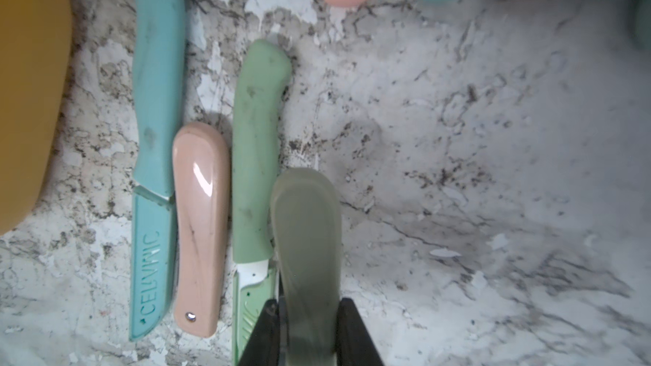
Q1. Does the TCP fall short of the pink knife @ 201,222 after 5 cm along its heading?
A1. no

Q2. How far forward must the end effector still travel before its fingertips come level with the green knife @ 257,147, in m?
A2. approximately 0.03 m

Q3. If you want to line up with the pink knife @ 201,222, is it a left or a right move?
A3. left

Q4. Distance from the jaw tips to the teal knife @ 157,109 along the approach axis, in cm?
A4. approximately 3 cm

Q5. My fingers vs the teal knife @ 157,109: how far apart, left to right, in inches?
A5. left: 2 in

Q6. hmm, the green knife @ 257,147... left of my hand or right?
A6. left

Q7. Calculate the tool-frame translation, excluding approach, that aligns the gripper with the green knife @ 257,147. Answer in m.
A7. left: 0.02 m and up: 0.05 m

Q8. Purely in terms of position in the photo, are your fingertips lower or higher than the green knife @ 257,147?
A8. lower

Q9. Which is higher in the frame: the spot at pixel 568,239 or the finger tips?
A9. the spot at pixel 568,239

